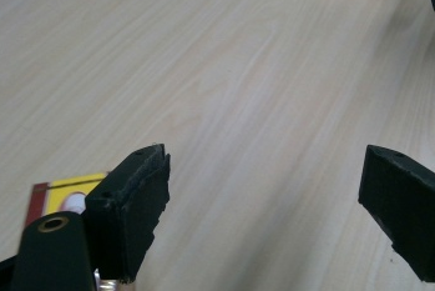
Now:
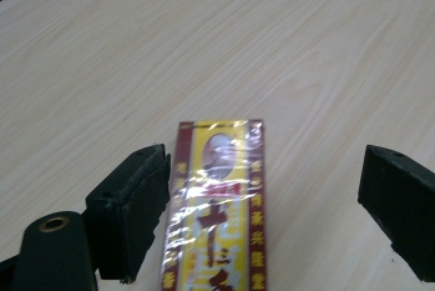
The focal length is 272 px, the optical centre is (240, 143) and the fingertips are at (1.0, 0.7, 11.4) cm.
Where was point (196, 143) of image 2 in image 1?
[49, 204]
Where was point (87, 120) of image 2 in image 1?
out of view
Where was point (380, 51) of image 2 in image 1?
[261, 73]
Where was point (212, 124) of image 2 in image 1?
[69, 182]
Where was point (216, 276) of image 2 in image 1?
out of view
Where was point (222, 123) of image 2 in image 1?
[80, 178]
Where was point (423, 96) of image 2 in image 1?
[301, 115]
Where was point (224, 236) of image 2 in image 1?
out of view
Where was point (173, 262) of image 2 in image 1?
out of view
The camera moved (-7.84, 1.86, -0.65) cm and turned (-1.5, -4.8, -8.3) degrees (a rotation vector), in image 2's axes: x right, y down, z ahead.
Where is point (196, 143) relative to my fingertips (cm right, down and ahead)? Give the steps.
In image 1: (49, 204)
Lens distortion: small
Corrected for the turn = (49, 204) rotated by (1.5, 4.8, 8.3) degrees = (76, 169)
Parallax in x = 76 - 196 = -120 px
Pixels from centre = 76 - 240 = -164 px
Depth = (focal length * move right - pixels from centre * move ahead) / parallax = (272 * (-7.84) - (-164) * (-0.65)) / (-120) = (-2132.48 - 106.6) / (-120) = -2239.08 / (-120) = 18.7 cm
Right of the camera = (x - centre x) * depth / focal length = (196 - 240) * 18.7 / 272 = -3.0 cm
Down from the camera = (y - centre y) * depth / focal length = (143 - 143) * 18.7 / 272 = 0.0 cm
Offset = (right, down, depth) - fingertips = (-3.0, 0.0, 18.7) - (1.0, 0.7, 11.4) = (-4.0, -0.7, 7.3) cm
Would the fingertips close on that exact spot? no
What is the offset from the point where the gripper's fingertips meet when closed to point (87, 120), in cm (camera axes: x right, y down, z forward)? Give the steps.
In image 1: out of view, so can't triangulate
Depth ≈ 23.0 cm
Right of the camera ≈ -13.1 cm
Down from the camera ≈ -2.0 cm
Offset = (right, down, depth) - fingertips = (-13.1, -2.0, 23.0) - (1.0, 0.7, 11.4) = (-14.1, -2.7, 11.6) cm
Would the fingertips close on that exact spot? no
